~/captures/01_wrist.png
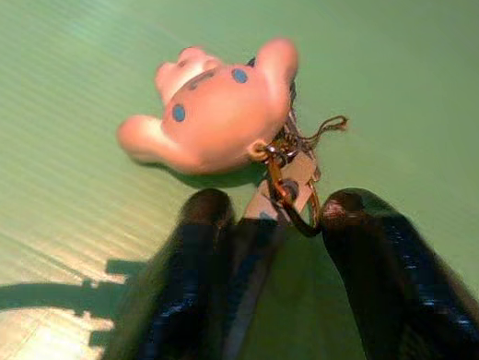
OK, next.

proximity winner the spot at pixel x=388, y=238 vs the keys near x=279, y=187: the spot at pixel x=388, y=238
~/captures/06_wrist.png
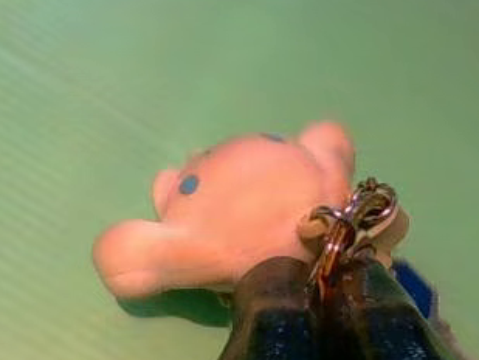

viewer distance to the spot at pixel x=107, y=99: 143 millimetres
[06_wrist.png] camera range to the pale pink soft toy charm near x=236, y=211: 116 millimetres
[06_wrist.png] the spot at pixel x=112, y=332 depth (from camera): 112 millimetres
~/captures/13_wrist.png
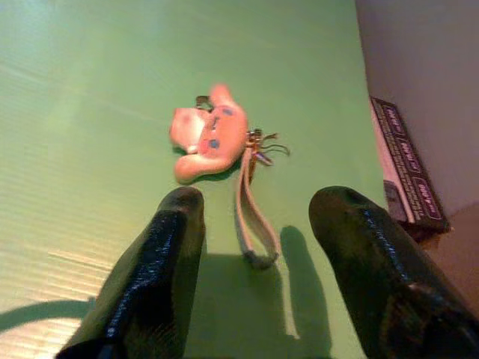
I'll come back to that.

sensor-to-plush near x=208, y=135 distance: 141 millimetres
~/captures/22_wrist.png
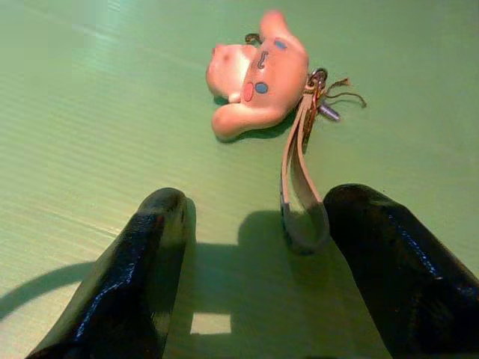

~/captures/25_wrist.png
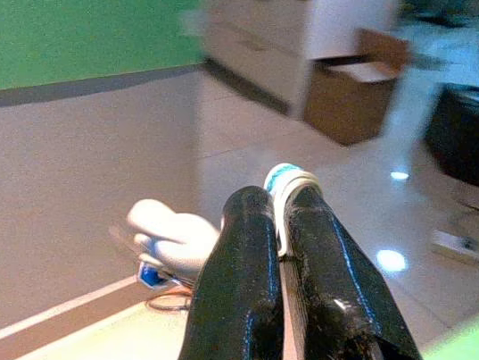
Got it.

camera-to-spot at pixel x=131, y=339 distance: 879 millimetres
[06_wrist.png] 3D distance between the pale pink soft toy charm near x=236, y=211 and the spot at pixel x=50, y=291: 37 millimetres
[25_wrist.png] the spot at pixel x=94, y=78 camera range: 611 millimetres
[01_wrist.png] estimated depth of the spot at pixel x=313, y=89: 126 millimetres
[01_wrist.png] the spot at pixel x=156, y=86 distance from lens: 129 millimetres
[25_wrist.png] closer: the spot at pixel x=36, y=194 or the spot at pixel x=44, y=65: the spot at pixel x=44, y=65
